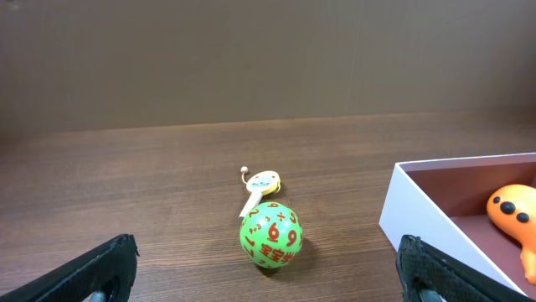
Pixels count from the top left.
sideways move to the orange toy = Right 26.8 centimetres.
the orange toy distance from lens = 29.5 centimetres.
